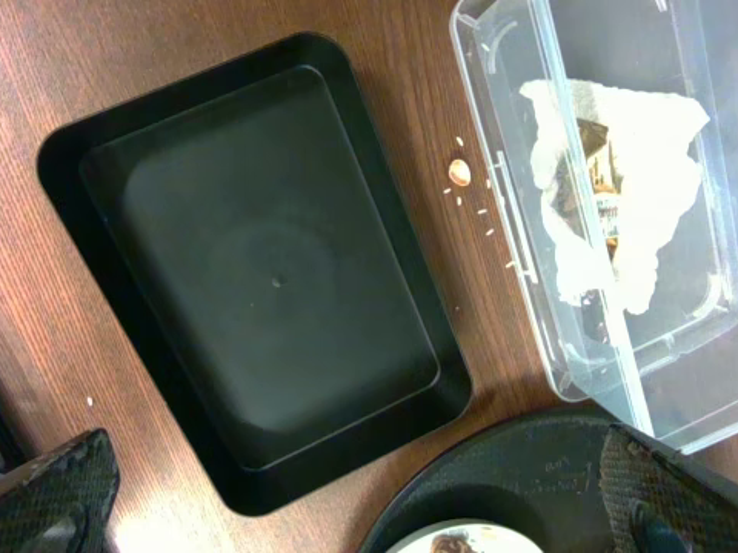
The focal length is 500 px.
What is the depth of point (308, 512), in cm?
38.2
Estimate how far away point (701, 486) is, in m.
0.07
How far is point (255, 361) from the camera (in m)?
0.35
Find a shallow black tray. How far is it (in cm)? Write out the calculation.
Location: (219, 185)
Endpoints: (178, 81), (336, 476)
Apparent span = sqrt((336 - 178)**2 + (476 - 81)**2) = 425 px
Actual span ~ 28.2 cm
Distance from the camera = focal length * actual span / apparent span = 500 * 28.2 / 425 = 33.2 cm
